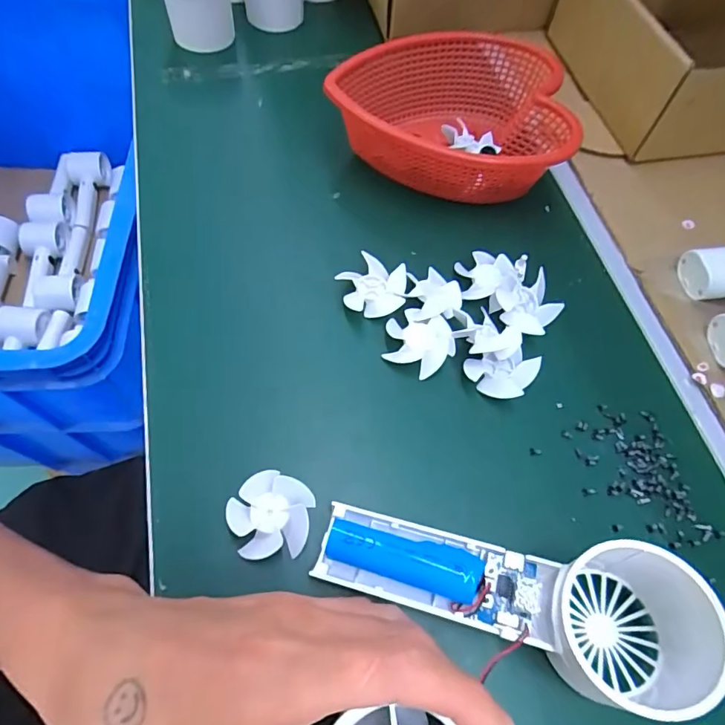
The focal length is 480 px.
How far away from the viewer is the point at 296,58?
407mm

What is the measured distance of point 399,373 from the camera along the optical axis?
0.278m

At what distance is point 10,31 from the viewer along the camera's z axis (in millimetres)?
668

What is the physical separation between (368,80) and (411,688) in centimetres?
34.9

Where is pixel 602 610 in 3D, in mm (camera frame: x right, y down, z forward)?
(110, 114, 221)

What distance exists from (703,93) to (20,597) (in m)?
0.447

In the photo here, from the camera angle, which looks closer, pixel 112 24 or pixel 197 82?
pixel 197 82

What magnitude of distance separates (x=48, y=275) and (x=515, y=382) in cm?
73.0

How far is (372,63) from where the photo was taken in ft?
1.080

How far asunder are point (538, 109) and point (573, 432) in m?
0.211

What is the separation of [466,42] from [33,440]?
1.870 feet

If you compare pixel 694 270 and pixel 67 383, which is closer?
pixel 694 270

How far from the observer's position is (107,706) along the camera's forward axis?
15.2 centimetres

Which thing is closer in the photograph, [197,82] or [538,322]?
[538,322]

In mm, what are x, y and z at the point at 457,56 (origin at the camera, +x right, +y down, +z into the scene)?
(68, -219, 345)

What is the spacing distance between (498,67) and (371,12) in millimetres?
174

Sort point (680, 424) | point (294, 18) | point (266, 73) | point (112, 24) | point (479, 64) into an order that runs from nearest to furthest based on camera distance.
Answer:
point (680, 424) < point (479, 64) < point (266, 73) < point (294, 18) < point (112, 24)

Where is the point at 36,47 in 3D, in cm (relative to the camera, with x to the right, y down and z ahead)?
(-46.8, -45.4, 69.3)

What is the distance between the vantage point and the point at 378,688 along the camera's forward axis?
147 millimetres

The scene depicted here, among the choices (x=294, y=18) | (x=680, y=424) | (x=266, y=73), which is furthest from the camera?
(x=294, y=18)

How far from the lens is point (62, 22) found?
63.8 cm

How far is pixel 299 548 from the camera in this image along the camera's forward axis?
0.748 feet

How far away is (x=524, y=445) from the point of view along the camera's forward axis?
0.262m
